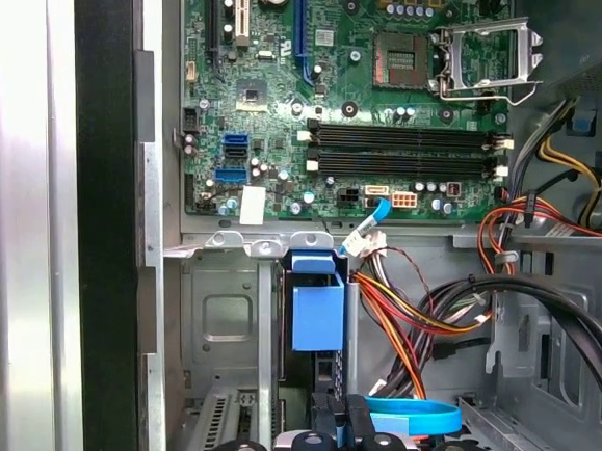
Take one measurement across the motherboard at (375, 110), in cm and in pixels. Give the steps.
Physical span ≈ 24.5 cm
Edge pixels: (182, 110), (506, 110)
Span in pixels = 506 - 182 = 324 px
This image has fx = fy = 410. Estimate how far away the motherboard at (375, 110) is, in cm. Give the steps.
Distance from the camera = focal length * physical span / span in pixels = 410 * 24.5 / 324 = 31.0 cm
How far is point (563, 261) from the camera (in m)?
0.26
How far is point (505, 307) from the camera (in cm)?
28.5
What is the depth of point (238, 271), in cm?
31.8
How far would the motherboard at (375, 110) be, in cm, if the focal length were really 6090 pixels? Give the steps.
Distance from the camera = focal length * physical span / span in pixels = 6090 * 24.5 / 324 = 460.5 cm
